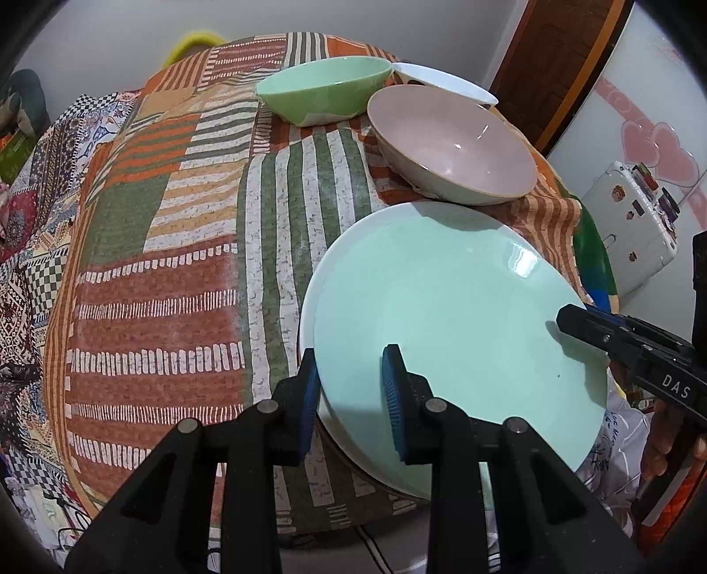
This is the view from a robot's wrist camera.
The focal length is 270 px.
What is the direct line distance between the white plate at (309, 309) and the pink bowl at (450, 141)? My estimate is 21.3 cm.
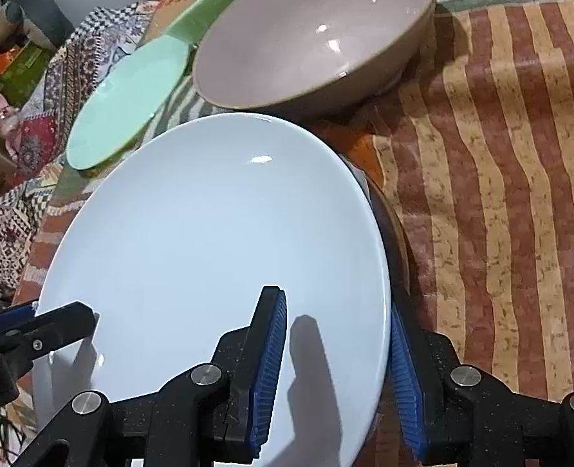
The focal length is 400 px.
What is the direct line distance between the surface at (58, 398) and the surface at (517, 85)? My estimate is 26.2 cm.
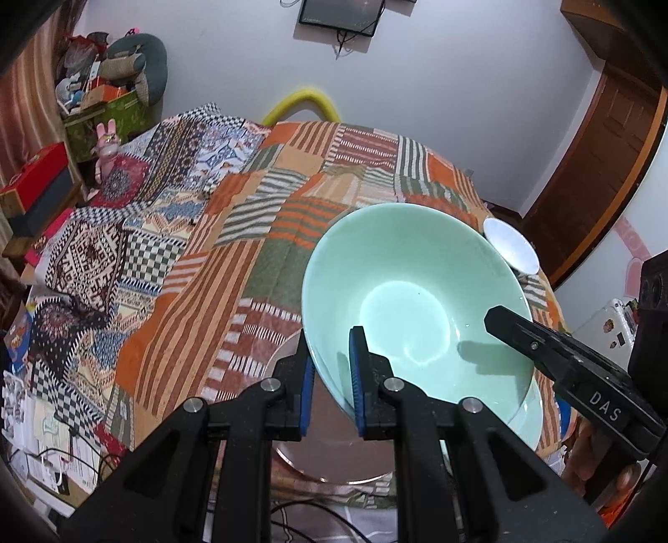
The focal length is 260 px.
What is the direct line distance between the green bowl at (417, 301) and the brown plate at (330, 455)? My estimate is 16.6 cm.
